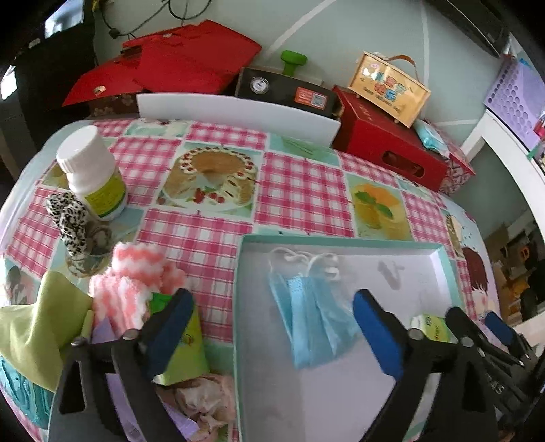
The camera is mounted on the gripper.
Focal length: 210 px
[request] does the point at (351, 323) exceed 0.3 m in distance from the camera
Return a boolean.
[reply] False
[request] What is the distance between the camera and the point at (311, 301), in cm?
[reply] Somewhere near 16.2 cm.
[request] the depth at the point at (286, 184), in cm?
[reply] The depth is 26.0 cm.
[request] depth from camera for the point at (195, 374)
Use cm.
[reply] It's 11.6 cm away.
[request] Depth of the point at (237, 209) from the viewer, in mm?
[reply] Somewhere near 226 mm.
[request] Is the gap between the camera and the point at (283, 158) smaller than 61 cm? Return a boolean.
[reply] True
